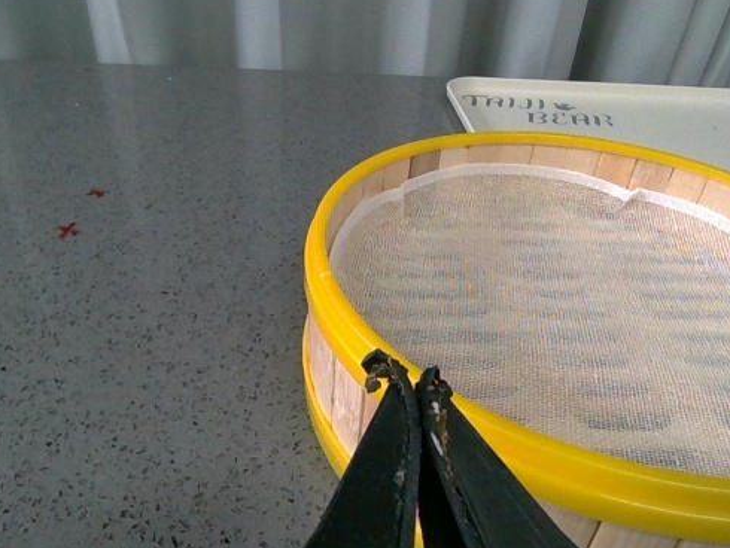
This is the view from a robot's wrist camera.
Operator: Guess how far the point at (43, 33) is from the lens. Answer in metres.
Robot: 0.615
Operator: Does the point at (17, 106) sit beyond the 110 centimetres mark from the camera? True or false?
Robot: False
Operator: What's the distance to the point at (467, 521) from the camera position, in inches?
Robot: 2.7
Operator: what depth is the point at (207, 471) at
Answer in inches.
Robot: 8.2
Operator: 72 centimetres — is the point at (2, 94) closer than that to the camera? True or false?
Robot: True
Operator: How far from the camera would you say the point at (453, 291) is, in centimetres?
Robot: 26.0
